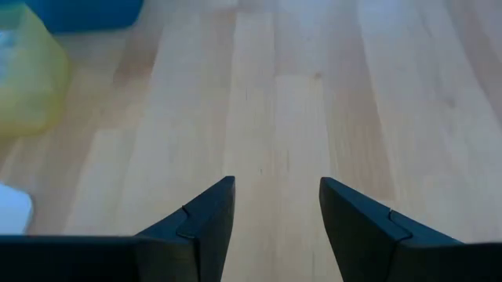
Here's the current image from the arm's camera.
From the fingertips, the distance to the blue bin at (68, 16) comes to 363 millimetres.
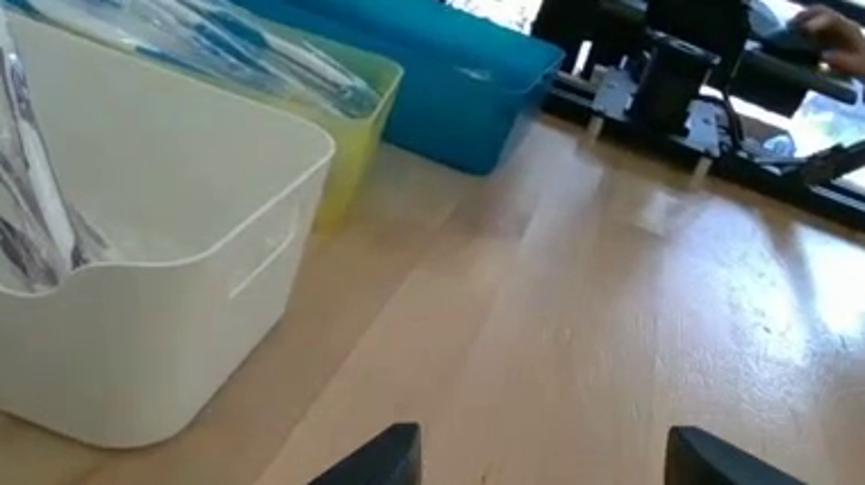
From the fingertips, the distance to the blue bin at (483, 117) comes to 429 millimetres.
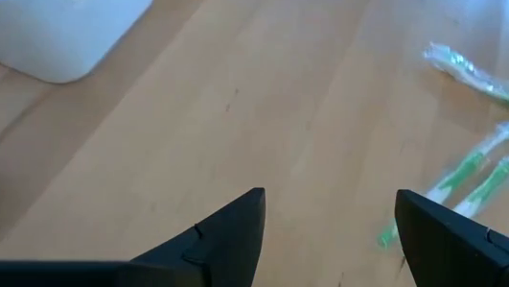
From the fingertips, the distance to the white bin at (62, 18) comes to 209 millimetres.
